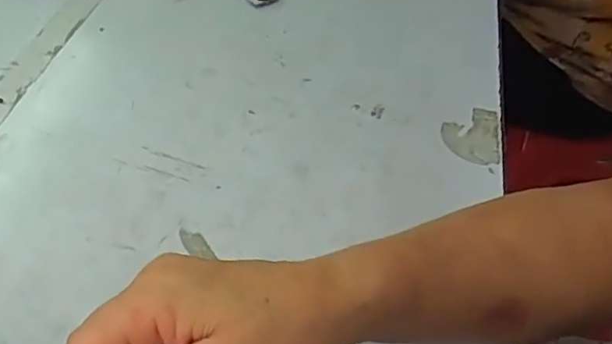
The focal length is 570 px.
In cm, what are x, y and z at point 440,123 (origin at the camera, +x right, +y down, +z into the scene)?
(10.3, -3.9, 46.8)

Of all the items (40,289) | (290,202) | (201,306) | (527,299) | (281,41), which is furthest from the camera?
(281,41)

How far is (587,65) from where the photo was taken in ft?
2.460

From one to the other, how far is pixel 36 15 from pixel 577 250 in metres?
0.471

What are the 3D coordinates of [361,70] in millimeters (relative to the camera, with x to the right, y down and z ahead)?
(45, -88, 499)

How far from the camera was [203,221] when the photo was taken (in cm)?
37.6

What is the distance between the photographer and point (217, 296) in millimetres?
222

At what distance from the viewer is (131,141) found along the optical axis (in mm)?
416

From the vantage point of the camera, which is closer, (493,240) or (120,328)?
(120,328)

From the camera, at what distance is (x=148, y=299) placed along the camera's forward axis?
22.0 centimetres

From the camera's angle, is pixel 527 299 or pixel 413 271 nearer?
pixel 413 271

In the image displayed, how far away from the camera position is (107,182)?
15.27 inches

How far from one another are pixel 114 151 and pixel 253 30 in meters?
0.183

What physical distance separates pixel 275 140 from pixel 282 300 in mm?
216

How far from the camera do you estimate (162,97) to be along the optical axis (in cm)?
45.1

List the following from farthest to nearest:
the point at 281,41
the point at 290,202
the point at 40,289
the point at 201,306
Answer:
the point at 281,41, the point at 290,202, the point at 40,289, the point at 201,306

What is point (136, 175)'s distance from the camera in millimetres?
396

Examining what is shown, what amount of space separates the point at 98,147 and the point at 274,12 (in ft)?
0.726

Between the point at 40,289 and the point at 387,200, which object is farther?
the point at 387,200

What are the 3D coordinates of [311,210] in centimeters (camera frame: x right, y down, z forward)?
(0.2, 2.5, 39.2)

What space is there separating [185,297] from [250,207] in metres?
0.169

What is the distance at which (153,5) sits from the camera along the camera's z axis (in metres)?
0.532

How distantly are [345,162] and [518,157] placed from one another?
0.583 metres
